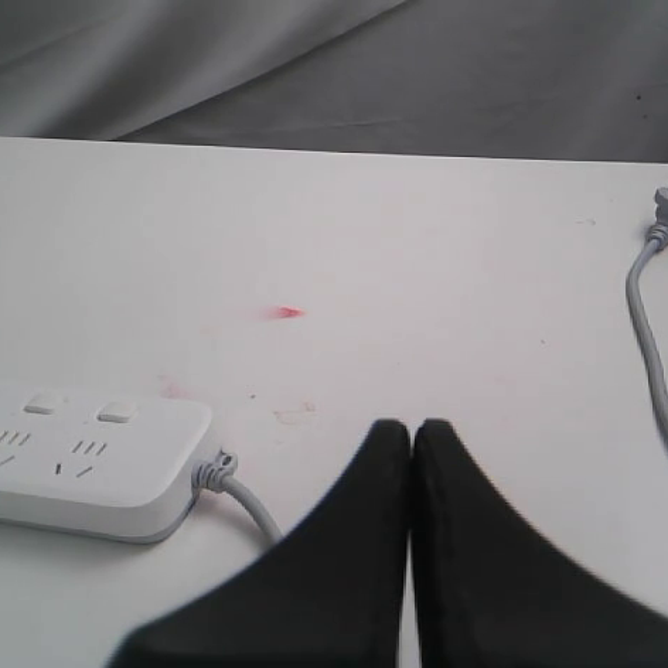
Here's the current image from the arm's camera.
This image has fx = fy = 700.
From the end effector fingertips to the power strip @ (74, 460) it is 10 in.
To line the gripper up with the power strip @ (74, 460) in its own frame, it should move 6 in left and 4 in down.
